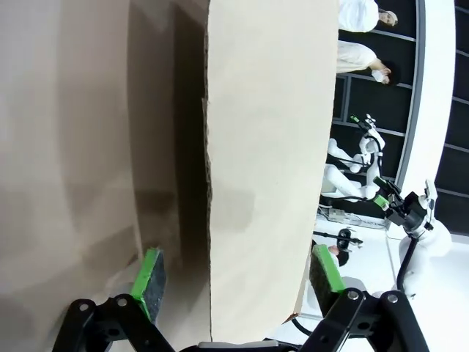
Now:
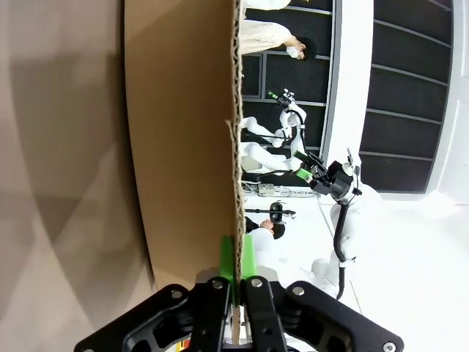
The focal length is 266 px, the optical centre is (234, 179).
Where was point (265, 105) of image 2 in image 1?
[346, 129]
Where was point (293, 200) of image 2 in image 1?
[362, 229]
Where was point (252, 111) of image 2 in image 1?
[333, 133]
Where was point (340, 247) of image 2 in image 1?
[402, 281]
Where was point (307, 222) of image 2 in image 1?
[372, 254]
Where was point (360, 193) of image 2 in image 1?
[432, 228]
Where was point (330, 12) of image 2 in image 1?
[414, 39]
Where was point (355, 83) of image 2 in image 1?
[436, 115]
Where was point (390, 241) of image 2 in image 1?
[448, 285]
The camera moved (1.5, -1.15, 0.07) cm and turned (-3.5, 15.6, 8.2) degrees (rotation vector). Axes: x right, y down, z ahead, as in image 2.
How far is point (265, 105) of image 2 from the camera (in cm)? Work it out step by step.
In image 1: (346, 129)
Lens distortion: too large to triangulate
Depth ≈ 471.3 cm
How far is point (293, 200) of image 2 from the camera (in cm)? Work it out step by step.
In image 1: (362, 229)
Lens distortion: too large to triangulate
Depth ≈ 534.4 cm
